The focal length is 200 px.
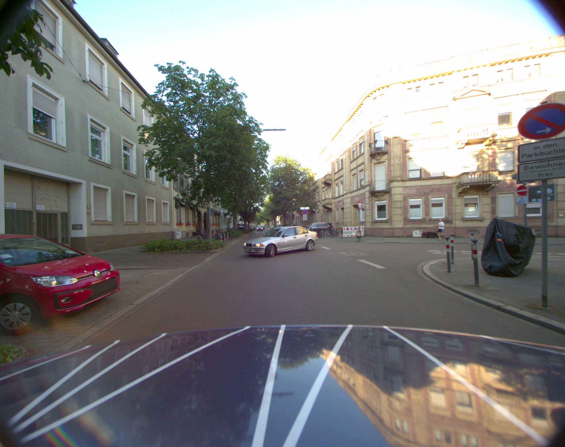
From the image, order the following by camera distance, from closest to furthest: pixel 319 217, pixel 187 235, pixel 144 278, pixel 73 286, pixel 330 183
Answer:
1. pixel 73 286
2. pixel 144 278
3. pixel 187 235
4. pixel 330 183
5. pixel 319 217

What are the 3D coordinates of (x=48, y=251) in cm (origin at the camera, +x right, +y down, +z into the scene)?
(-481, 51, 405)

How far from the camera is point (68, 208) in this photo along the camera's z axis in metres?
10.1

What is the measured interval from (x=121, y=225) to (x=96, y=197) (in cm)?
229

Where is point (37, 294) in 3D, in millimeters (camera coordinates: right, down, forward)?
(-3760, 1042, 3034)

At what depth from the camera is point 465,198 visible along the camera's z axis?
16.4m

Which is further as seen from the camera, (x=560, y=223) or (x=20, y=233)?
(x=560, y=223)

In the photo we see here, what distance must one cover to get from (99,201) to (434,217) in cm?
2451

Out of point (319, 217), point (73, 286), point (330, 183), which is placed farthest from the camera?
point (319, 217)

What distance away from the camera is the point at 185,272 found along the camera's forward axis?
7331 mm

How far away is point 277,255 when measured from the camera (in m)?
9.57

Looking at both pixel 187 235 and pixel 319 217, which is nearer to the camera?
pixel 187 235

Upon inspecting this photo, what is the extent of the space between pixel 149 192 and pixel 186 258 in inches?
374

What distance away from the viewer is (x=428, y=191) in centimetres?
1713

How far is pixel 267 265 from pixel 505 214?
2007cm

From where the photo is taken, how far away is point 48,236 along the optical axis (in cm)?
1017

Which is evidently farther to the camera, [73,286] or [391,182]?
[391,182]

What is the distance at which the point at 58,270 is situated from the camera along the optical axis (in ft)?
11.6

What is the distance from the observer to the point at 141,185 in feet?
50.1

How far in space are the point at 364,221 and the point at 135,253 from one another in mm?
19357

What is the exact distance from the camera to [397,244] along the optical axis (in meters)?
15.4

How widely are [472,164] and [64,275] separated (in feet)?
78.3

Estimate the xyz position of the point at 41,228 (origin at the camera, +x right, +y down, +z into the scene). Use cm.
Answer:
(-1086, 13, 889)
